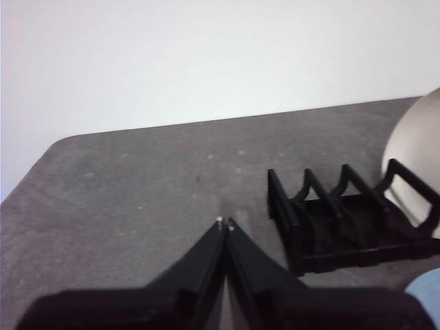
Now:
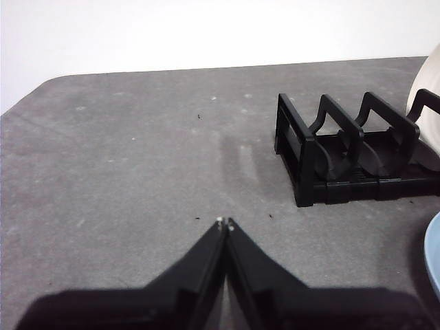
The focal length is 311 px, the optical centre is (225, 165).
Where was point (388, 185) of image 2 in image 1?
[368, 253]
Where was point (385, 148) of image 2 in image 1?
[365, 210]
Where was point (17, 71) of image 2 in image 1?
[25, 134]
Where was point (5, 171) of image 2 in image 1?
[28, 250]
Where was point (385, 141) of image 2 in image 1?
[365, 202]
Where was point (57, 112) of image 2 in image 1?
[68, 180]
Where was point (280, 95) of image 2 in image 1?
[269, 171]
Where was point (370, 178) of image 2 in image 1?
[351, 248]
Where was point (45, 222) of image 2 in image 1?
hidden
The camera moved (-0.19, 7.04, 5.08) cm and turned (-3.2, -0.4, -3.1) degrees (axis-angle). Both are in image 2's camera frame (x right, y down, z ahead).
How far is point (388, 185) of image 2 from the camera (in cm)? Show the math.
Match in image 1: (368, 253)
Lens distortion: small
Without the rotation = (368, 253) rotated by (3.2, 0.4, 3.1) degrees = (364, 242)
Parallax in y = 242 - 185 = 57 px
Pixels from centre = 242 - 165 = 77 px
Depth = (focal length * move down - pixels from centre * move ahead) / parallax = (311 * 7.04 - 77 * 5.08) / 57 = (2189.44 - 391.16) / 57 = 1798.28 / 57 = 31.5 cm
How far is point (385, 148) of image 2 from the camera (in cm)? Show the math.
Match in image 1: (365, 210)
Lens distortion: small
Without the rotation = (365, 210) rotated by (3.2, 0.4, 3.1) degrees = (364, 200)
Parallax in y = 200 - 148 = 52 px
Pixels from centre = 200 - 165 = 35 px
Depth = (focal length * move down - pixels from centre * move ahead) / parallax = (311 * 7.04 - 35 * 5.08) / 52 = (2189.44 - 177.8) / 52 = 2011.64 / 52 = 38.7 cm
